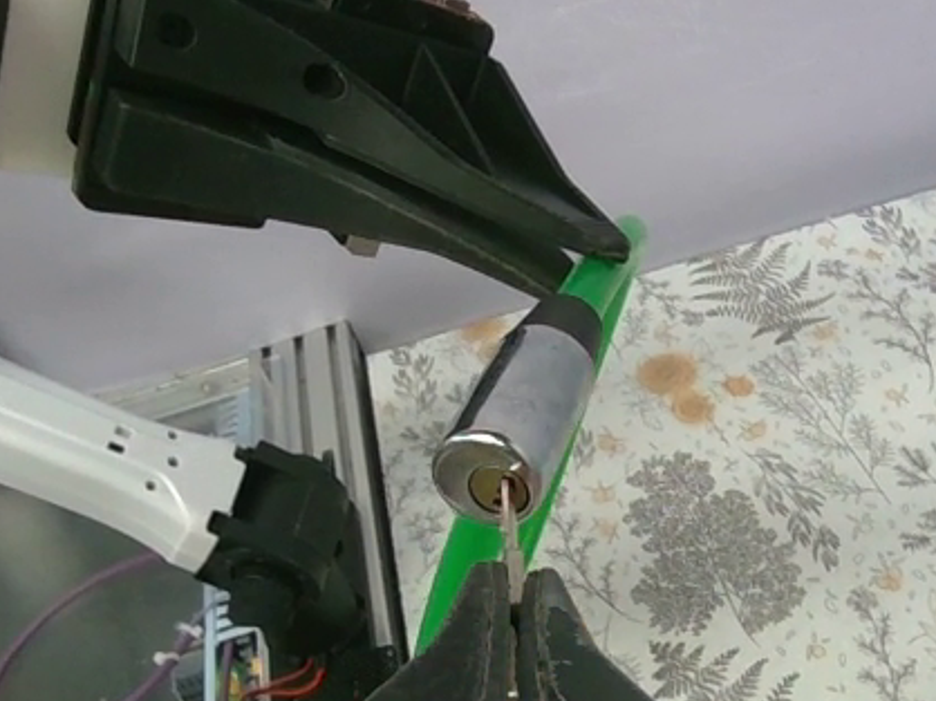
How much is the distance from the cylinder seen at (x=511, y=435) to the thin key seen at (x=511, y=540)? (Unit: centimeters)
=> Approx. 2.3cm.
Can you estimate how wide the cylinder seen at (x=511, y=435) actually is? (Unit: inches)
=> Approx. 0.8in.
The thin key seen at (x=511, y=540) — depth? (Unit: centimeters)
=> Approx. 15.9cm.
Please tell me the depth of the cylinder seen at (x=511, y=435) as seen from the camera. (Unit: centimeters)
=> Approx. 17.4cm.
